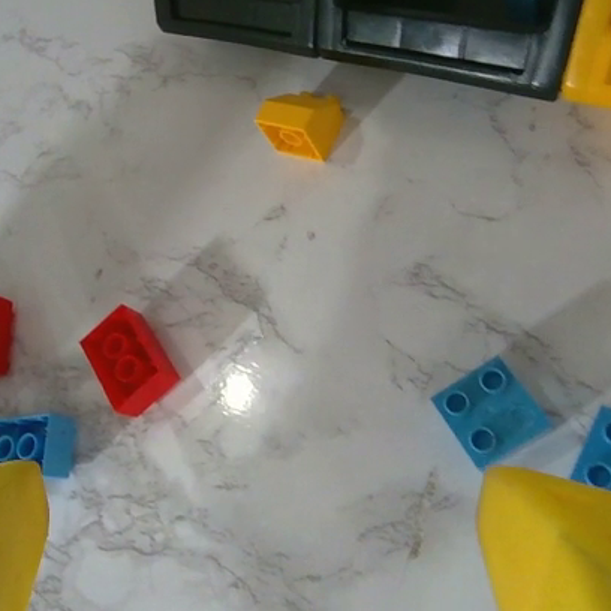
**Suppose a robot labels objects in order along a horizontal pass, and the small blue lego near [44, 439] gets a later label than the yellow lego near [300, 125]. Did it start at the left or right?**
right

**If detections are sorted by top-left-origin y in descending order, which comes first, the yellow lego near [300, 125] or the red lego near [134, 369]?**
the red lego

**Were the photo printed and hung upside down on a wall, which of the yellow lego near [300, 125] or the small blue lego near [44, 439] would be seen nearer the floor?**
the yellow lego

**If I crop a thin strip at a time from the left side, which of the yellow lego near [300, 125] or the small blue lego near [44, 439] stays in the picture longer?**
the yellow lego

